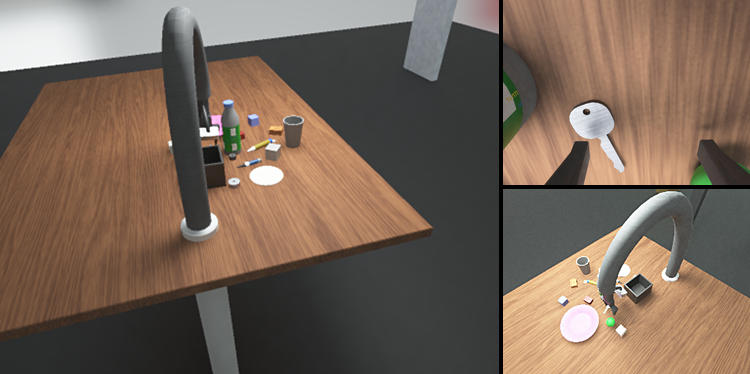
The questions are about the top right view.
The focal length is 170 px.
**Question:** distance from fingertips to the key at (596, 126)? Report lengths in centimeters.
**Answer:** 2.8

